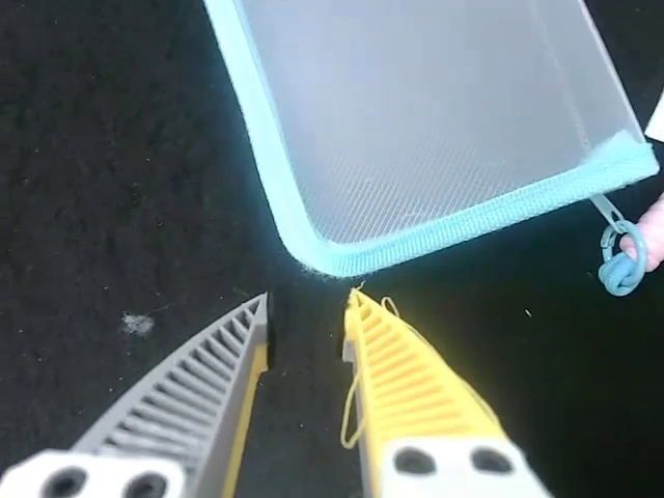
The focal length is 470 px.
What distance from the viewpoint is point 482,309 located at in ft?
0.629

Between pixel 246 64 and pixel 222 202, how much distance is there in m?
0.067

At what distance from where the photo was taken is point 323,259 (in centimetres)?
19.2

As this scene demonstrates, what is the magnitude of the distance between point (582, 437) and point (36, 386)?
255 millimetres

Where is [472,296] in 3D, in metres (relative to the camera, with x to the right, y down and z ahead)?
(0.058, 0.018, 0.194)

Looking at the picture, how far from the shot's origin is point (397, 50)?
22.3 cm

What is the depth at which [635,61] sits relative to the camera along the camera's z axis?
19.7 cm

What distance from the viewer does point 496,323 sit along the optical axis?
18.9 centimetres

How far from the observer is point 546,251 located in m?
0.189

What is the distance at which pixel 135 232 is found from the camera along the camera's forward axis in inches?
9.69

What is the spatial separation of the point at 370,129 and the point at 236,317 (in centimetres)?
12.9

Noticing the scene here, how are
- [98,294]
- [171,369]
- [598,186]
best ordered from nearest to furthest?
[171,369] → [598,186] → [98,294]

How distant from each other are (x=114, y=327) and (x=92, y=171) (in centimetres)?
8.9

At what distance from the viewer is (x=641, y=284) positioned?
0.585 feet

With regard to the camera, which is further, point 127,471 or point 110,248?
point 110,248

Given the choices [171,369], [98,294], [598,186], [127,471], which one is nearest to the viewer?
[127,471]

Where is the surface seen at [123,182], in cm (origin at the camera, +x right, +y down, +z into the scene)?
(-11.2, -3.8, 25.4)

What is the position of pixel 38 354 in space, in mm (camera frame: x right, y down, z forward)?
(-154, 53, 247)

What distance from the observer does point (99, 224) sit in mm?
252

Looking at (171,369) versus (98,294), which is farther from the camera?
(98,294)

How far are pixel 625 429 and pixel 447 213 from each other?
0.104m

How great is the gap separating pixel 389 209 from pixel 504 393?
0.089m

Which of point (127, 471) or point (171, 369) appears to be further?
point (171, 369)
